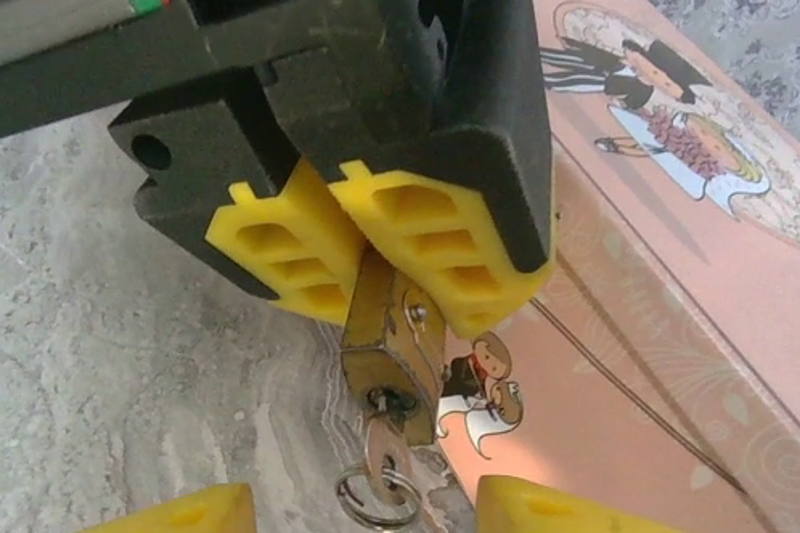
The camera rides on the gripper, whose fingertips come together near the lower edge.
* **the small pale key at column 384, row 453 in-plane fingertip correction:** 3 millimetres right; 2 millimetres up.
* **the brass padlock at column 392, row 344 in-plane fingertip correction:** 4 millimetres right; 20 millimetres up.
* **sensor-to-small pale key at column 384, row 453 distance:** 102 millimetres.
